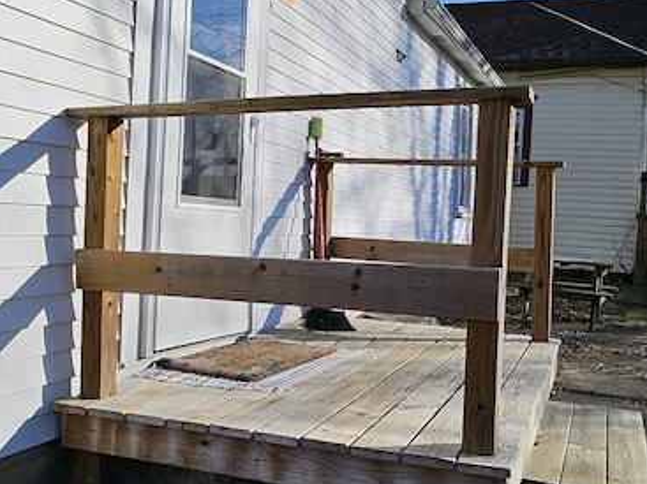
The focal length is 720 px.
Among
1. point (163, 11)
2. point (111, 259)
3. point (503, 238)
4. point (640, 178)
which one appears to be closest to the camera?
point (503, 238)

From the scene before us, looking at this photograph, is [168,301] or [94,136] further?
[168,301]

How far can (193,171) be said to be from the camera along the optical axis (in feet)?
10.9

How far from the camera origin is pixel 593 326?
778cm

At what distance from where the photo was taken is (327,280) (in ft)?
7.31

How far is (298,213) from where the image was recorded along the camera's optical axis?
186 inches

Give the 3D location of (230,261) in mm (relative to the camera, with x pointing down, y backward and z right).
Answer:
(63, -2358, -311)

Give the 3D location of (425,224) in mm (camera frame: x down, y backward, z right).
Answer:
(-198, -7924, 1107)

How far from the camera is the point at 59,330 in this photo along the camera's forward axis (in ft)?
8.21

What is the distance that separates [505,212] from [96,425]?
1.53 metres

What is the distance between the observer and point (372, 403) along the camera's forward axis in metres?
2.72

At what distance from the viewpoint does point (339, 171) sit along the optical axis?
5338 mm

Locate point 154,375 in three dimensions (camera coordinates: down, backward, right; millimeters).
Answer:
(552, -2940, -701)

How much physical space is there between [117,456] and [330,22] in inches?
137

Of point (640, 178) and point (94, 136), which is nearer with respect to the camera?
point (94, 136)

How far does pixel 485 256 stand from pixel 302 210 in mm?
2783

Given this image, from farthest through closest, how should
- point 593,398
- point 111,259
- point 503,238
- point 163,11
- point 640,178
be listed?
point 640,178, point 593,398, point 163,11, point 111,259, point 503,238

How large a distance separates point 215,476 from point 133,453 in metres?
0.30

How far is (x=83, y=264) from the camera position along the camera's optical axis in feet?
8.06

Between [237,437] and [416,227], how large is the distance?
5.49m

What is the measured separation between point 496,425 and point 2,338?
1.55 meters

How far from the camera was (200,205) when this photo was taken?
3.36 meters

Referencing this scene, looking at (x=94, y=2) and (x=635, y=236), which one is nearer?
(x=94, y=2)
